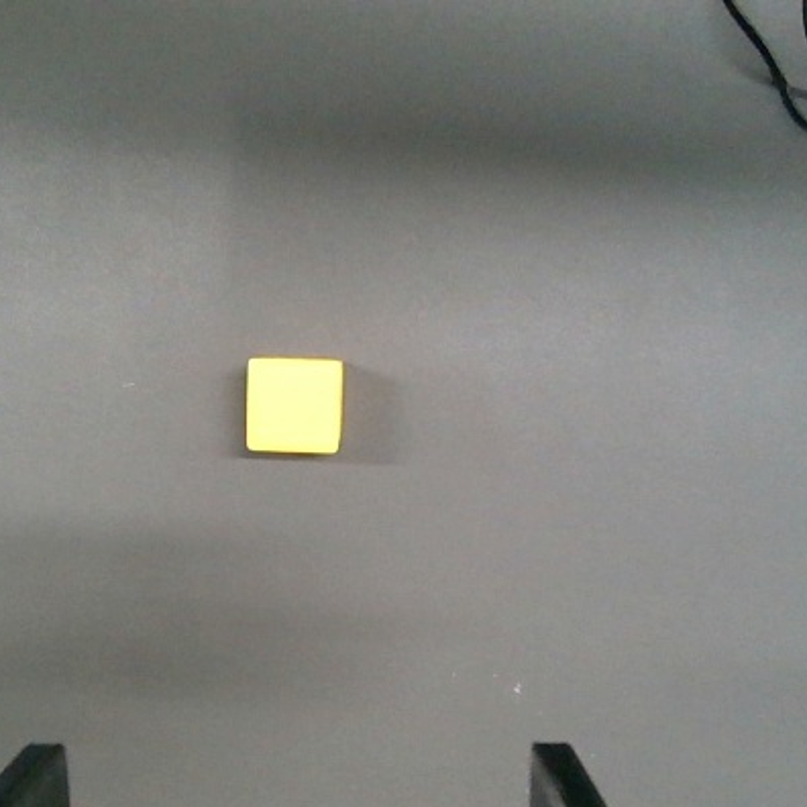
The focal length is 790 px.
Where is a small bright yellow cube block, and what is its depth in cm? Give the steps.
Position in the image: (296, 396)
Opposite edges: (246, 403), (340, 407)
Size in pixels = √((340 − 246)² + (407 − 403)²) = 94 px
True size ≈ 5.1 cm
Distance from the camera = focal length × true size / size in pixels = 790 × 5.1 / 94 = 42.9 cm
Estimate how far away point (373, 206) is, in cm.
45.7
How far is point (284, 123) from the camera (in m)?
0.45
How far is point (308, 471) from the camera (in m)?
0.48
